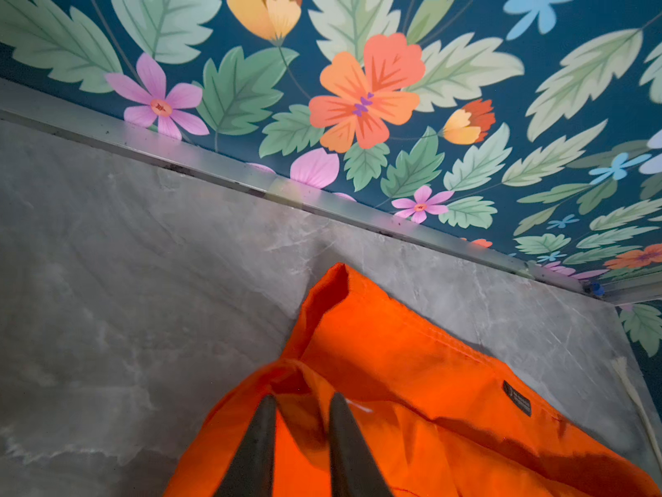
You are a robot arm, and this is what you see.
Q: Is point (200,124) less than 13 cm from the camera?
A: No.
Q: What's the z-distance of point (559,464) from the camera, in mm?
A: I'd estimate 259 mm.
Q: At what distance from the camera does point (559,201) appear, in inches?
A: Point (559,201) sits about 12.1 in away.
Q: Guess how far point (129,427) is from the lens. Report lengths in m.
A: Looks like 0.122 m.
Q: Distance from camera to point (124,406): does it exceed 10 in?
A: No.
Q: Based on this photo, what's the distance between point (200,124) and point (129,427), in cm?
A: Estimated: 18.1 cm.
